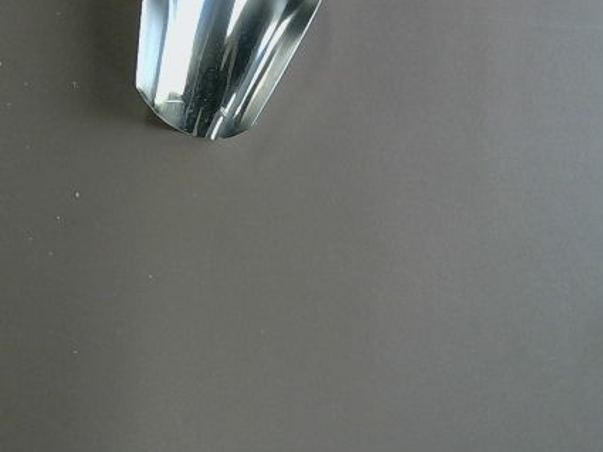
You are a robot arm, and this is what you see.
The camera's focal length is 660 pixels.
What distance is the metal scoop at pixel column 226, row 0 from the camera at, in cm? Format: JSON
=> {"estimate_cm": 35.4}
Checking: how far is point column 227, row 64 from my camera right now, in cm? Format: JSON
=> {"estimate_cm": 35.6}
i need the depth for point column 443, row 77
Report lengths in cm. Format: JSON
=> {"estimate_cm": 38.0}
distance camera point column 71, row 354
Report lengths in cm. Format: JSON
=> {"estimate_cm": 36.4}
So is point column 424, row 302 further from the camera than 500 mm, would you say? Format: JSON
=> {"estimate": false}
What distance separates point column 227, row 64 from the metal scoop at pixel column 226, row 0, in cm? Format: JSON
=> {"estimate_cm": 3.5}
